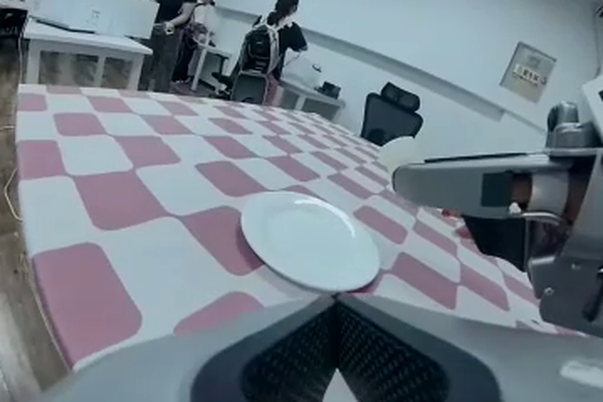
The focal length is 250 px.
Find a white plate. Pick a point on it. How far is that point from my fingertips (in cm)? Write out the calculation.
Where the fingertips would meet: pixel (343, 291), depth ~ 11.0 cm
White plate: pixel (308, 241), depth ~ 25.8 cm
Ahead = object depth - fingertip depth = 25.8 - 11.0 = 14.8 cm
Right of the fingertips ~ -2.7 cm
Down from the fingertips ~ 1.6 cm
Total distance = sqrt(ahead**2 + right**2 + down**2) = sqrt(14.8**2 + (-2.7)**2 + 1.6**2) = 15.1 cm
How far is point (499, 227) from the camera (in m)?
0.162
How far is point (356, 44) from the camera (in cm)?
294.3
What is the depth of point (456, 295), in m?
0.273
